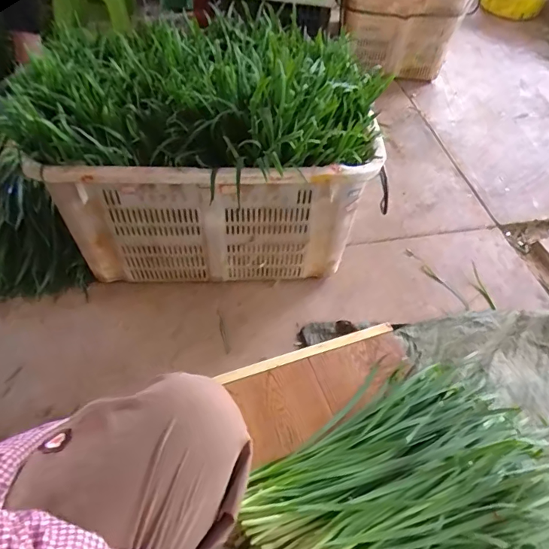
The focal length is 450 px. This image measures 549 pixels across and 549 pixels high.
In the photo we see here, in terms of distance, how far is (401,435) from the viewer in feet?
1.884

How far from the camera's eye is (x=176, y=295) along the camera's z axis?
1.002m

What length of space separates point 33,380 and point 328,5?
136.4 cm

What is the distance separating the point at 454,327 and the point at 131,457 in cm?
80.3

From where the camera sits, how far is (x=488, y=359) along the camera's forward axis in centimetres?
95.3

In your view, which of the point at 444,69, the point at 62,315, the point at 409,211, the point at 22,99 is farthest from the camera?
the point at 444,69

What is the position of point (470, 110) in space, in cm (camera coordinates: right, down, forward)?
(67.9, -56.9, 153.9)

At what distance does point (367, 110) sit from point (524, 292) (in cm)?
59.7

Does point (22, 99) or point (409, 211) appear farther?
point (409, 211)

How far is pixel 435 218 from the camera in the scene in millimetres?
1253

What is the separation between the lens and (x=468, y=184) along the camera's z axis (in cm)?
130.8

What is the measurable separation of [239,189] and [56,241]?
0.491m

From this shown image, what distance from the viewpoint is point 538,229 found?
4.040 feet

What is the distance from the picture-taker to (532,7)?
201.0 cm

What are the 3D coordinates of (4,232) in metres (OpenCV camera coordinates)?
(-0.612, -0.095, 1.025)

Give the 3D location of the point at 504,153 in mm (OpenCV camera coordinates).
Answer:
(724, -380, 1397)

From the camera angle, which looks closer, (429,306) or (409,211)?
(429,306)

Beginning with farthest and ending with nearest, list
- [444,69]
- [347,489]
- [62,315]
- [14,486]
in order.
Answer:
[444,69] → [62,315] → [347,489] → [14,486]

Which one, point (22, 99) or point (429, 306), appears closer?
point (22, 99)

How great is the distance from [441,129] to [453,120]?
6.5 centimetres

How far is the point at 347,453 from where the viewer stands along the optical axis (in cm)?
56.8

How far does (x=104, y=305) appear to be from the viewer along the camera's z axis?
3.295ft

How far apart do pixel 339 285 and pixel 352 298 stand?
44 mm
